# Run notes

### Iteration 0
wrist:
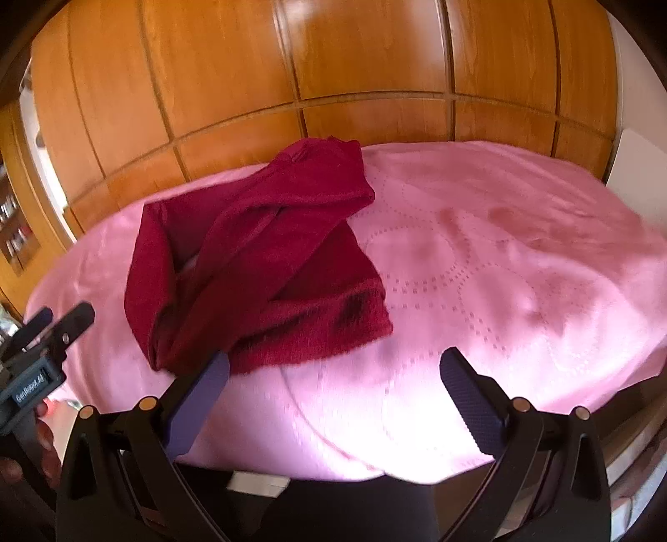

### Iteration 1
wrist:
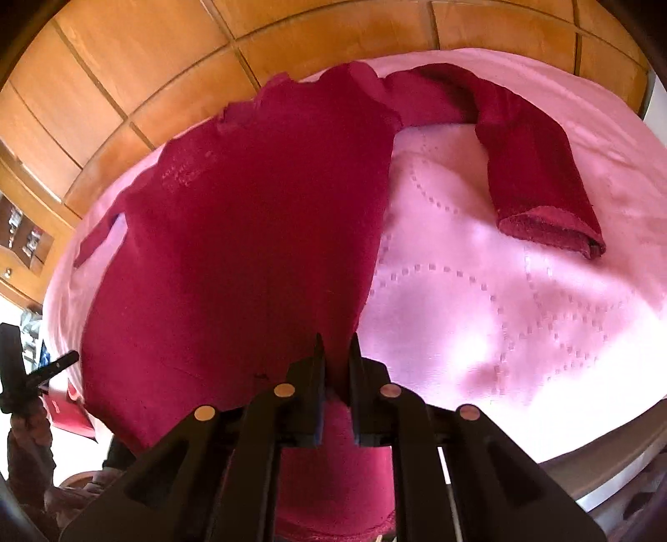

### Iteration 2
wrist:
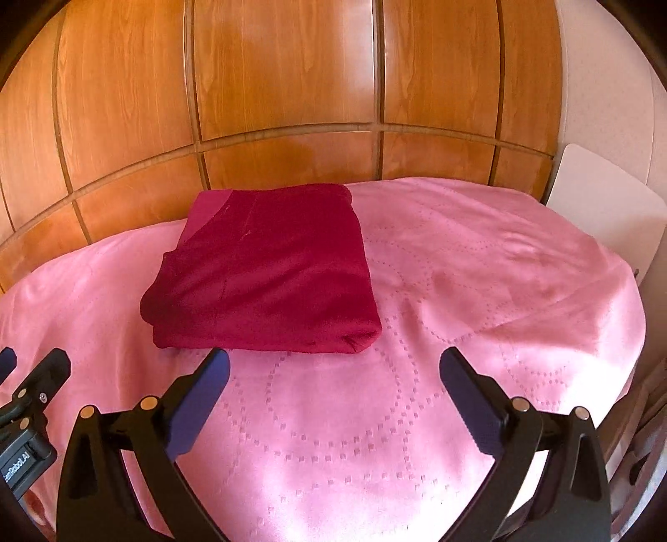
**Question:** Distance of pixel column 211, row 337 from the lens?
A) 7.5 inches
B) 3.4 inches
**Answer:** A

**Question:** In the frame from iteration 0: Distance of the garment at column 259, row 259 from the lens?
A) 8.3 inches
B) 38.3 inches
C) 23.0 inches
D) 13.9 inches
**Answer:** A

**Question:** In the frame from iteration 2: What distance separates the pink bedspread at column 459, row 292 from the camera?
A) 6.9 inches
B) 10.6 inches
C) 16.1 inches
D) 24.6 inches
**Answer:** B

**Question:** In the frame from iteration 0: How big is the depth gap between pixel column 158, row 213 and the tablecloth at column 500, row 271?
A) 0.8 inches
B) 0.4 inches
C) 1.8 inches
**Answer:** C

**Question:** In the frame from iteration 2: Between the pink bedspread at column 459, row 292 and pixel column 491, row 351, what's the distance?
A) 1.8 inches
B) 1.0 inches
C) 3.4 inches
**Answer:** C

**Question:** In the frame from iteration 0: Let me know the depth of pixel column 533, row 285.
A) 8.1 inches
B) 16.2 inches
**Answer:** A

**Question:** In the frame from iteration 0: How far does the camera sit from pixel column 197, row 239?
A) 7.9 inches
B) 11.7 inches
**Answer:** B

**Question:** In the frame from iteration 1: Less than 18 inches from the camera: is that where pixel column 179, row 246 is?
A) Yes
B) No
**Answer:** A

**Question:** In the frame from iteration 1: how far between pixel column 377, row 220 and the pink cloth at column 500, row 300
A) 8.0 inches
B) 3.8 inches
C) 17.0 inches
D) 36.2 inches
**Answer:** B

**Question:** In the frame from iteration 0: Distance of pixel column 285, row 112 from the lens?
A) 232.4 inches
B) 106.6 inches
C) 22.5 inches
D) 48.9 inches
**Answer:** C

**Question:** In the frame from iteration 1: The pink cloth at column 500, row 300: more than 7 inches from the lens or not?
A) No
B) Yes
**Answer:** A

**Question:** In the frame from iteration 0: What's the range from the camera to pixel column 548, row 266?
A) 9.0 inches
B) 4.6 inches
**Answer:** A

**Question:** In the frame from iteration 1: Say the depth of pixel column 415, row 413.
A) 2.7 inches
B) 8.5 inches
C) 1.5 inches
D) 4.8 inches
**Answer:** A

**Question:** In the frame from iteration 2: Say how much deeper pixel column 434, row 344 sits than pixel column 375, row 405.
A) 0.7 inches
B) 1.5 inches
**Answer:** B

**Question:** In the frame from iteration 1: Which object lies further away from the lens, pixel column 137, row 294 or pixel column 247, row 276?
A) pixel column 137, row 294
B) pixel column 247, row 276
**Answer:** A

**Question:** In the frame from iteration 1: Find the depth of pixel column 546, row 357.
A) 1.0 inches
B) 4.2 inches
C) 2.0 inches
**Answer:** B

